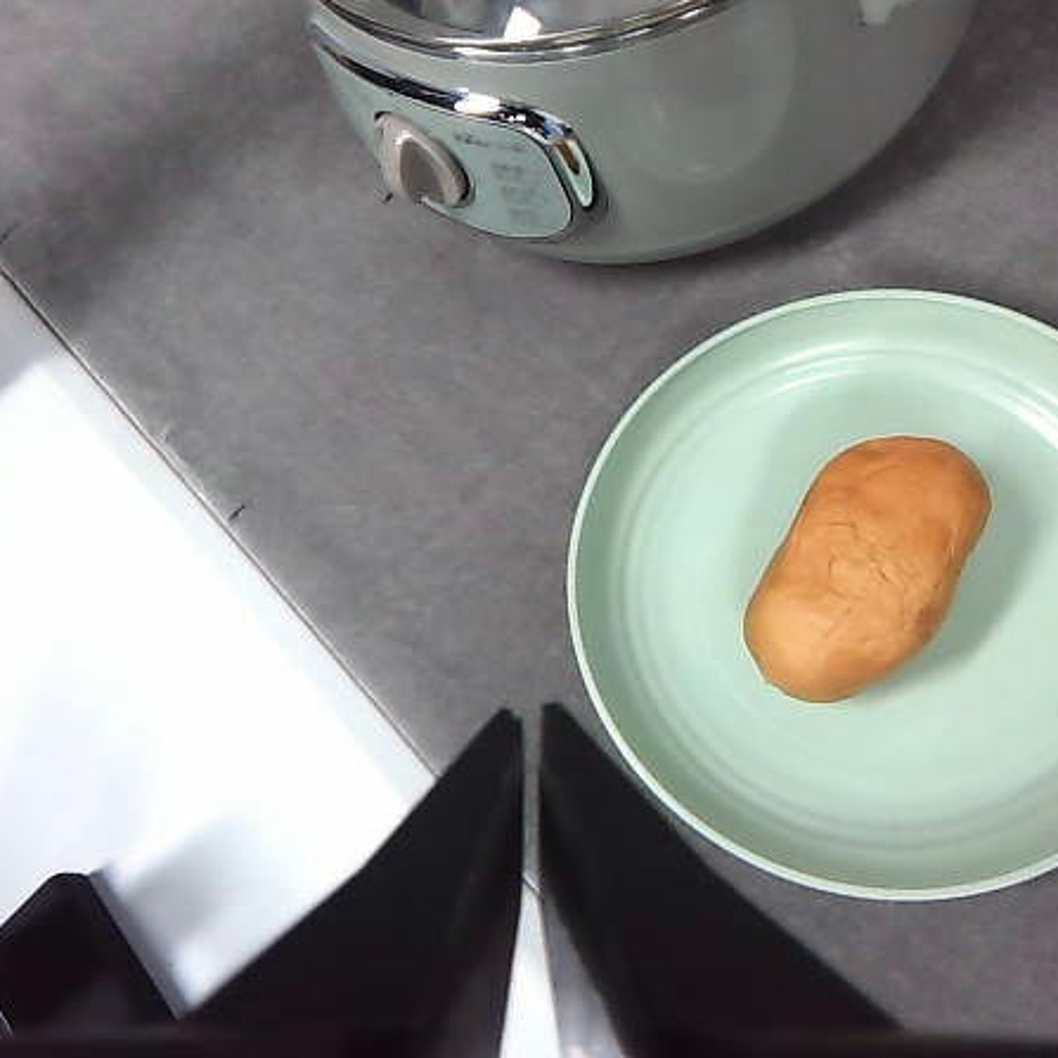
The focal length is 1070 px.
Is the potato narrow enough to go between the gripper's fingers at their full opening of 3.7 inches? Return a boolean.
true
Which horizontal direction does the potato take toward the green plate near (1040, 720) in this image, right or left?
right
